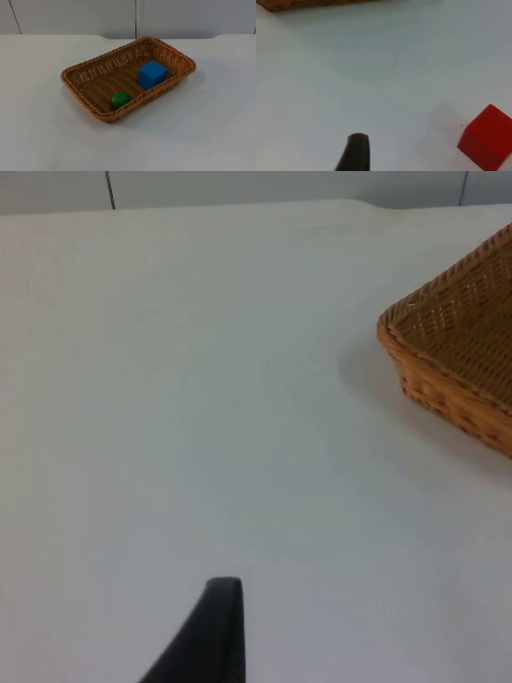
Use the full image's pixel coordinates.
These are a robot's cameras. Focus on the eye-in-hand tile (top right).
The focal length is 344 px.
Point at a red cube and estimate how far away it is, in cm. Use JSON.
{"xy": [492, 140], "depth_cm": 37.1}
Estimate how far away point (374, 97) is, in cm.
46.4
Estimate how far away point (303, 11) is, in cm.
57.4
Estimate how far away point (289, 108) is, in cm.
45.4
